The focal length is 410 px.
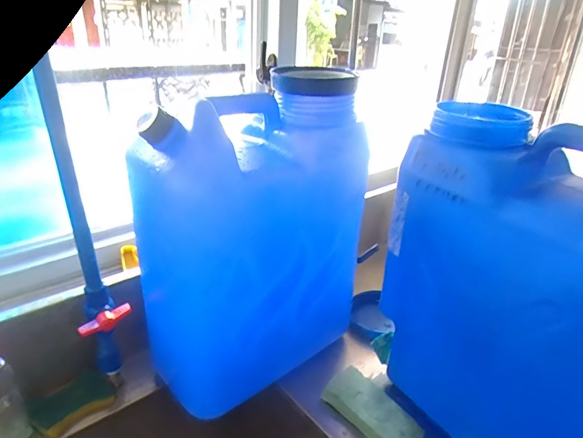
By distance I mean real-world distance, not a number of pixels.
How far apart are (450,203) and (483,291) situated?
0.10 metres

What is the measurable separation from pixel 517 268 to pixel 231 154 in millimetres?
315

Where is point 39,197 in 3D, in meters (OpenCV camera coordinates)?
(-0.442, -0.038, 0.720)

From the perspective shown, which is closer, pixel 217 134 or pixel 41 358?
pixel 217 134

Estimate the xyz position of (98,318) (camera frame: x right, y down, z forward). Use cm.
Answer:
(-25.3, 13.1, 53.8)

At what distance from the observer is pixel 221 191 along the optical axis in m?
0.43

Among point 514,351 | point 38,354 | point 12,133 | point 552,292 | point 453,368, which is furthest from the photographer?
point 12,133

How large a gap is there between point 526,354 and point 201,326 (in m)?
0.37

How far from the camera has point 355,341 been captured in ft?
2.51

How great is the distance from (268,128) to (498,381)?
411 mm

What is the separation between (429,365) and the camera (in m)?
0.52

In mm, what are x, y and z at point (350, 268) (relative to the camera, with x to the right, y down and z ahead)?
(101, 85, 708)

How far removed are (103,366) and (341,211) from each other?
420 mm

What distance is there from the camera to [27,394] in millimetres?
562

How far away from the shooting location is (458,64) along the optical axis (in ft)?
3.68

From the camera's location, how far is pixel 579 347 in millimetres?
409

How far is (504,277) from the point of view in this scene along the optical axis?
422 mm

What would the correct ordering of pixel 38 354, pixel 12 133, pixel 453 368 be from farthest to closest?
pixel 12 133 > pixel 38 354 > pixel 453 368

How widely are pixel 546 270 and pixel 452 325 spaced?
132 mm

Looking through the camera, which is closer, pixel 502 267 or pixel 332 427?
pixel 502 267

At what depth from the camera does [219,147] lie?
17.22 inches

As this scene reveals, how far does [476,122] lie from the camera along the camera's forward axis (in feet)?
1.49

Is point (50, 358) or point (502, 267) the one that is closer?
point (502, 267)
